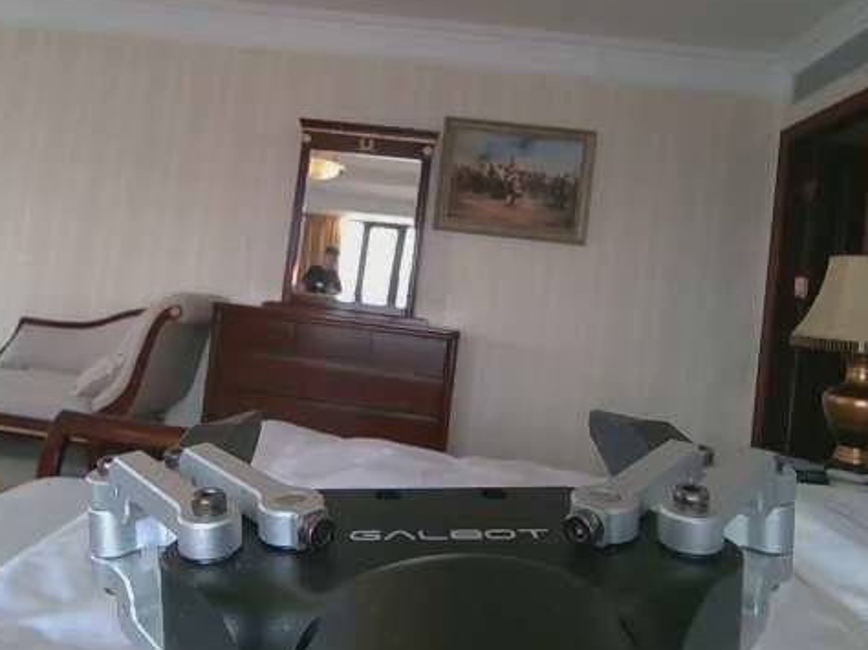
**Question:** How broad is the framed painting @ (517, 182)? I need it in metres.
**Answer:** 0.772 metres

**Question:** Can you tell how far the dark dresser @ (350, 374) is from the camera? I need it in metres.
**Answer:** 3.284 metres

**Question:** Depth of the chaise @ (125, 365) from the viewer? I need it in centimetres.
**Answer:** 311.4 centimetres

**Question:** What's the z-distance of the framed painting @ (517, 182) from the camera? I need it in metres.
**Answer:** 3.736 metres

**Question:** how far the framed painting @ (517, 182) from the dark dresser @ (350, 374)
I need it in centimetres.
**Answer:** 132.6 centimetres

